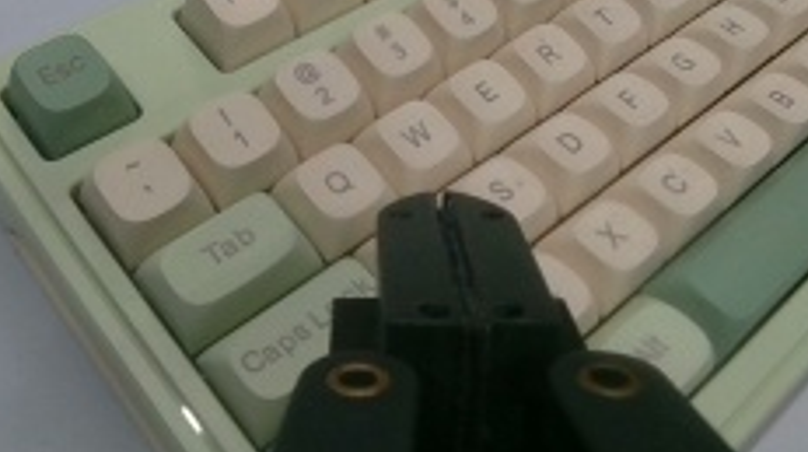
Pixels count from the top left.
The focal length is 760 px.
the green space bar depth estimate	0.14 metres
real distance the green space bar near (739, 271) to the green Esc key near (68, 99)	0.12 metres
the green Esc key aperture needed	0.02 metres
closest to lens, the green Esc key or the keyboard	the green Esc key
